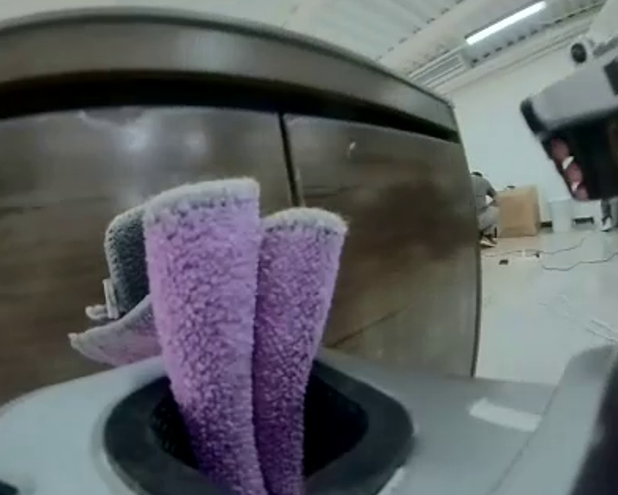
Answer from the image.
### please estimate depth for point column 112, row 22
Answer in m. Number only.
0.087

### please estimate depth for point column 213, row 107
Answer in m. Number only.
0.144

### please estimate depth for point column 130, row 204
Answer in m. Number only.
0.111

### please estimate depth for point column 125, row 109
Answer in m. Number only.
0.105

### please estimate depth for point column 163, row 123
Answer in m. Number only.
0.121

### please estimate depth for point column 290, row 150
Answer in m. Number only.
0.184

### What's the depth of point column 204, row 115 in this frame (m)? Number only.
0.138

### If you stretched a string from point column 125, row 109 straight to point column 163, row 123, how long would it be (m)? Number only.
0.027

